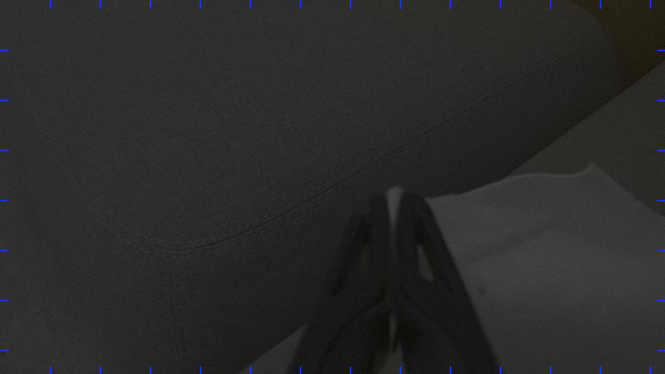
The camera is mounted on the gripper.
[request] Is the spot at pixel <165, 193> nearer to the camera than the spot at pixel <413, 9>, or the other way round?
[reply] That would be the spot at pixel <165, 193>.
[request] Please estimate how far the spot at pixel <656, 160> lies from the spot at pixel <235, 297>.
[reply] ~0.282 m
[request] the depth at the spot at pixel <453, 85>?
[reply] Approximately 0.454 m.
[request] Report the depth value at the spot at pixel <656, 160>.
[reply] I'd say 0.318 m.
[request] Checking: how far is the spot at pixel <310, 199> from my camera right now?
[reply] Close to 0.386 m.
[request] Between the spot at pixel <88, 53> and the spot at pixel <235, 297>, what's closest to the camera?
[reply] The spot at pixel <235, 297> is the nearer one.
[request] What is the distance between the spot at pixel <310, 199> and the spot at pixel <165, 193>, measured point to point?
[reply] Roughly 0.099 m.
